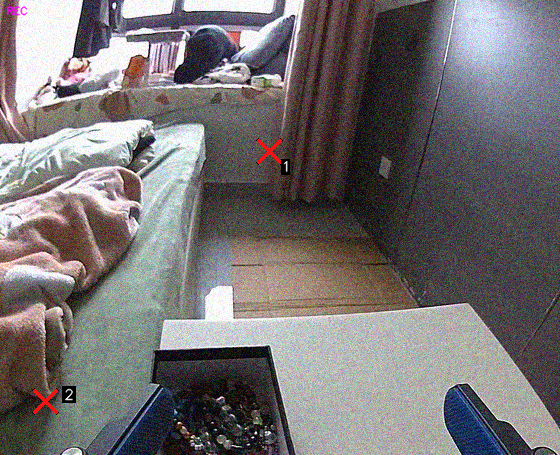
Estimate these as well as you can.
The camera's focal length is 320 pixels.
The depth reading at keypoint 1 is 1.789 m.
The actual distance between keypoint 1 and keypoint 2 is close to 1.675 m.
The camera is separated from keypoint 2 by 0.230 m.
